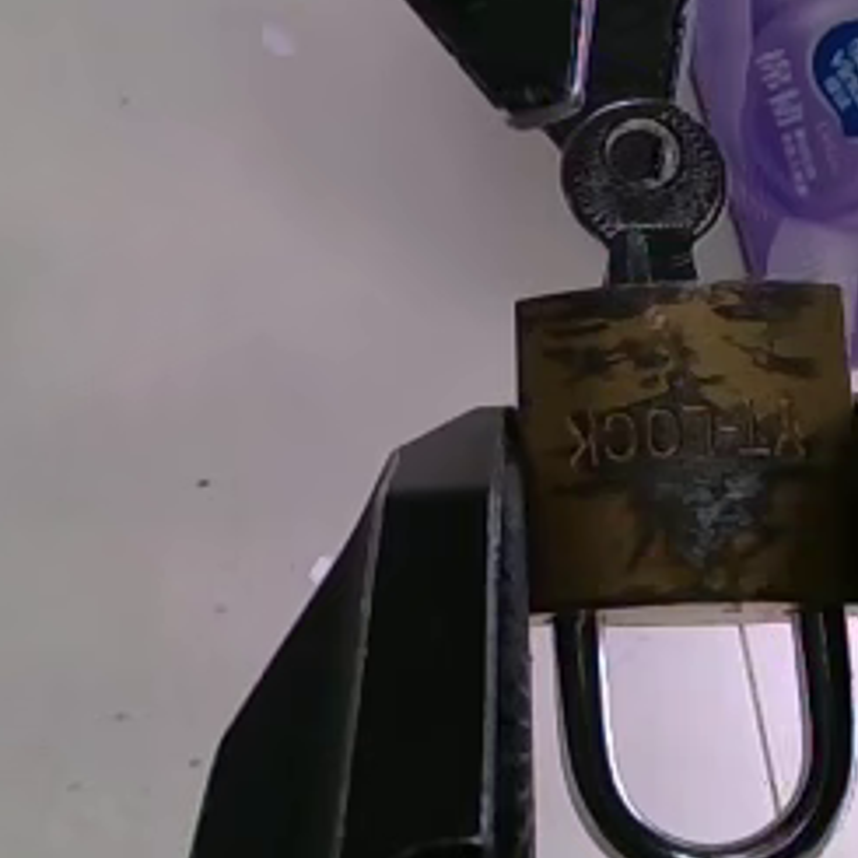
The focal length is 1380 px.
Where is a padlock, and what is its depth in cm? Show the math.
Position in the image: (684, 407)
Opposite edges: (523, 448), (845, 448)
Apparent size = 845 - 523 = 322 px
Real size ≈ 2.2 cm
Depth = focal length * real size / apparent size = 1380 * 2.2 / 322 = 9.4 cm
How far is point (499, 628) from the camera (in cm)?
7.2
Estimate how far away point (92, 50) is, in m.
0.21
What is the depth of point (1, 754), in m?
0.17
